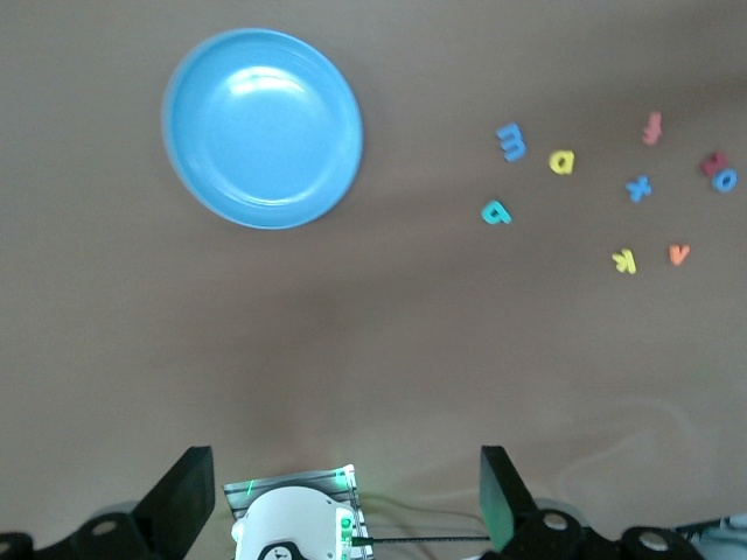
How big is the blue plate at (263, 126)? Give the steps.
Actual size ~ 20.1 cm
Opposite edges: (189, 55), (336, 203)
Size in pixels = sqrt((336 - 189)**2 + (203 - 55)**2) = 209 px
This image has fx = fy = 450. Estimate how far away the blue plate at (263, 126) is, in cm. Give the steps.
Depth = focal length * actual size / size in pixels = 450 * 20.1 / 209 = 43.3 cm
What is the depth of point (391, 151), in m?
0.508
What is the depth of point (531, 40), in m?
0.479
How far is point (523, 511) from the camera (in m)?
0.113
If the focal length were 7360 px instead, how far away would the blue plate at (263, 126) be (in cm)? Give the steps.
Depth = focal length * actual size / size in pixels = 7360 * 20.1 / 209 = 707.8 cm
